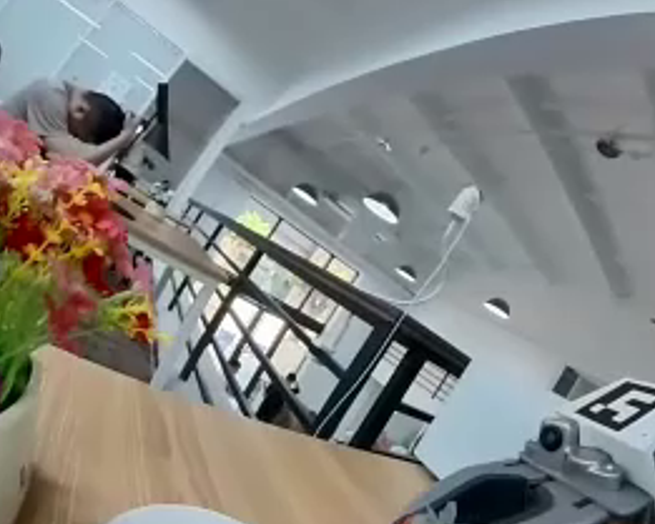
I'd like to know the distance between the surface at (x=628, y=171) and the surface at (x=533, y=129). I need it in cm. Around 109.0 cm
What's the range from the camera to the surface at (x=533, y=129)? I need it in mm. Around 3598 mm
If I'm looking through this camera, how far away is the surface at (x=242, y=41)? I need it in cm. Around 475.2 cm
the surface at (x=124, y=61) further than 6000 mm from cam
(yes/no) No
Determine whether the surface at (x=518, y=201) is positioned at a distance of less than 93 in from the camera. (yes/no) No
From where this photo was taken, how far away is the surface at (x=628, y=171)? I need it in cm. Around 304.6 cm
